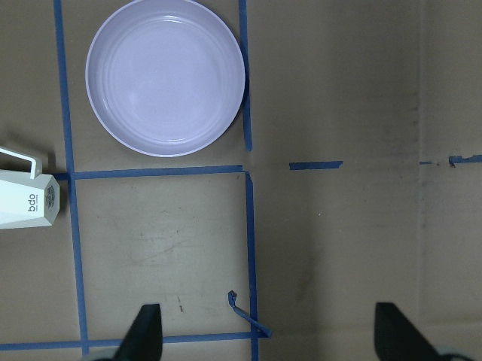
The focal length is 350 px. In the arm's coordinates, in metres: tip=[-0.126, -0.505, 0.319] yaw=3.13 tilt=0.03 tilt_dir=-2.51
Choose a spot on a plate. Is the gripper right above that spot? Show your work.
Plate: pixel (164, 67)
Spot straight below the gripper: (245, 203)
Gap right in the image ≈ -0.105 m
Gap up in the image ≈ 0.183 m
Image right, in the arm's axes = (cos(yaw), sin(yaw)) = (cos(3.13), sin(3.13)) = (-1.000, 0.012)
Image up, in the arm's axes = (-sin(yaw), cos(yaw)) = (-0.012, -1.000)
Move = gap right · image right + gap up · image up = -0.105 · (-1.000, 0.012) + 0.183 · (-0.012, -1.000) = (0.103, -0.184) m
Target = tip + move = (-0.126, -0.505) + (0.103, -0.184) = (-0.023, -0.689) m
Length of the move = √(0.103² + (-0.184)²) = 0.211 m
Lined up (within 0.02 m)? 0.211 ≥ 0.02, so no
